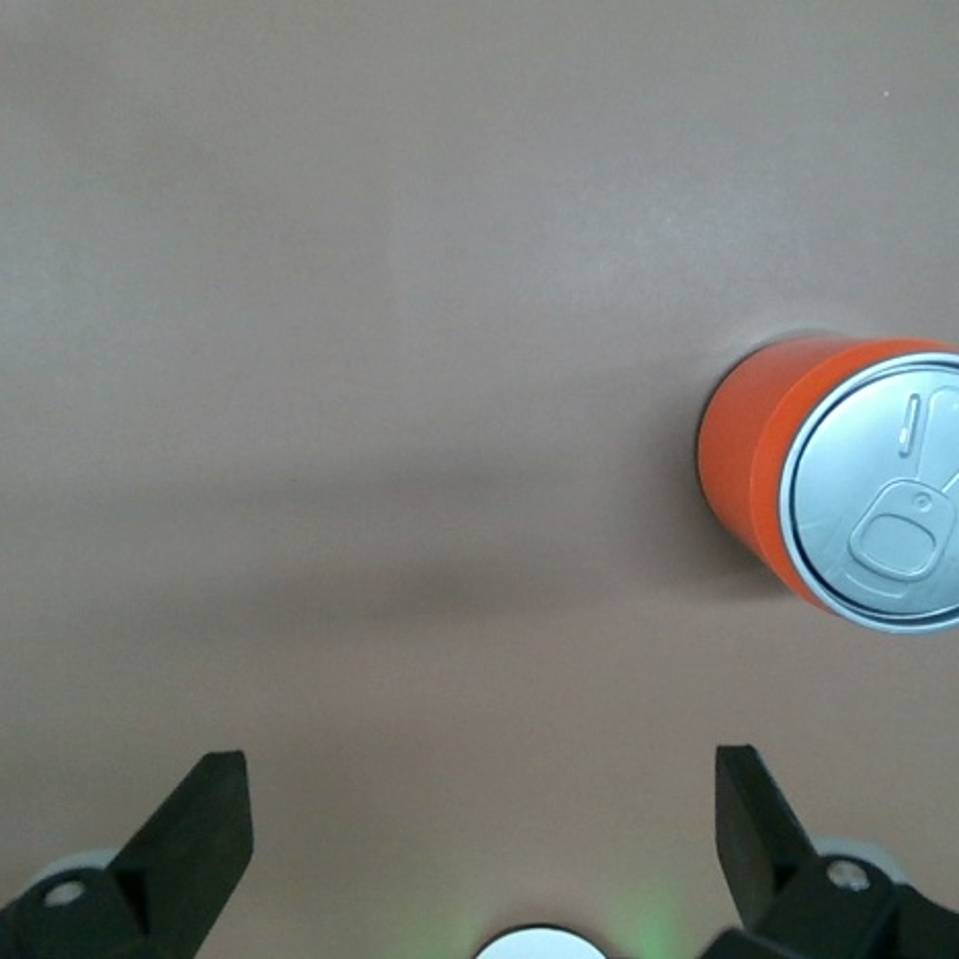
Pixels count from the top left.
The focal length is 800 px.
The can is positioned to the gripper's right.
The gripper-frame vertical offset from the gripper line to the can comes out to 24 millimetres up.
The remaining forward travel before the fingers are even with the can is 296 millimetres.
